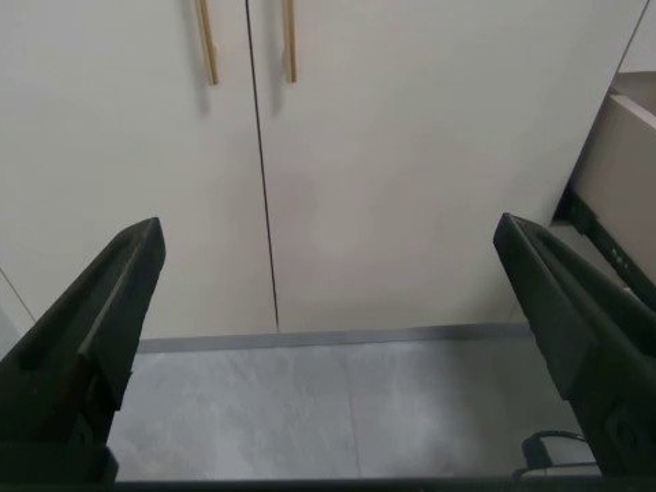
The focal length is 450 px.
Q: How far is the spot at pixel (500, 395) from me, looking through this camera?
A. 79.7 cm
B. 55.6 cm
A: A
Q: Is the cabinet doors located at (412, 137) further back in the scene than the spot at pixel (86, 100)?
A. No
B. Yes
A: B
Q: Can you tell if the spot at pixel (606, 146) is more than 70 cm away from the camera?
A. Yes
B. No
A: B
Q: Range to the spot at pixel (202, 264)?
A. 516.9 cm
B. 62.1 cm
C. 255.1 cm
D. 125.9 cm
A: B
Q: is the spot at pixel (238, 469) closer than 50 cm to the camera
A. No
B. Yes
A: A
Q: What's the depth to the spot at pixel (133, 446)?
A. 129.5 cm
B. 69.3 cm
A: B
